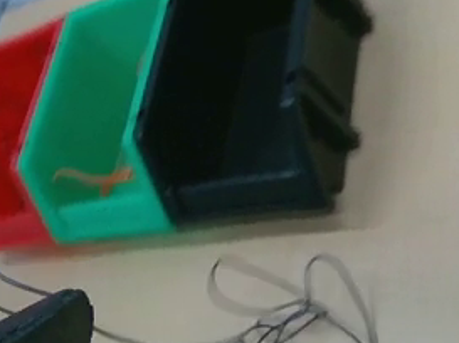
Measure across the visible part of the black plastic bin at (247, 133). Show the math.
True size ~ 12.8 cm
Edge pixels: (155, 58), (353, 78)
Apparent size = sqrt((353 - 155)**2 + (78 - 58)**2) = 199 px
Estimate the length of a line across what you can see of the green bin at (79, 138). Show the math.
True size ~ 18.4 cm
Edge pixels: (94, 239), (96, 2)
Apparent size = sqrt((96 - 94)**2 + (239 - 2)**2) = 237 px
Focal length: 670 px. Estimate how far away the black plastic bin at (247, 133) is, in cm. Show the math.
Depth = focal length * true size / apparent size = 670 * 12.8 / 199 = 43.1 cm
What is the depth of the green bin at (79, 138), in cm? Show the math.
Depth = focal length * true size / apparent size = 670 * 18.4 / 237 = 52.0 cm
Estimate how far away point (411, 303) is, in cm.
35.4
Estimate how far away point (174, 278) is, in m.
0.46
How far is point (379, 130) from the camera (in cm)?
41.2
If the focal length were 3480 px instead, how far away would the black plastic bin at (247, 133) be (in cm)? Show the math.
Depth = focal length * true size / apparent size = 3480 * 12.8 / 199 = 223.8 cm
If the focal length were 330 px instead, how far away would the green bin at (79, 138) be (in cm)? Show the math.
Depth = focal length * true size / apparent size = 330 * 18.4 / 237 = 25.6 cm
